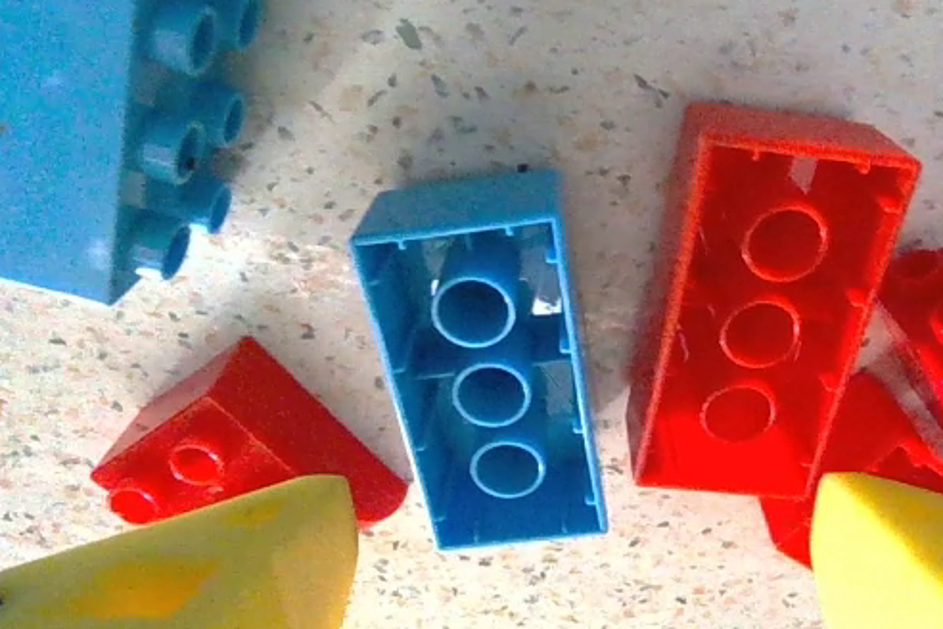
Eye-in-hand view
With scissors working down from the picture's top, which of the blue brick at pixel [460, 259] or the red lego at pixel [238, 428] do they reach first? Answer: The blue brick.
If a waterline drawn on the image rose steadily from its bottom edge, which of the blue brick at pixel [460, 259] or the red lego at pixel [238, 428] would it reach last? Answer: The blue brick.
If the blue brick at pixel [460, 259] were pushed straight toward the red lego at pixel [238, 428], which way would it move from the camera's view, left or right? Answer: Left.
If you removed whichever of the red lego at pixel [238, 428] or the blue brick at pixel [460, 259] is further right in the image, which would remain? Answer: The red lego.
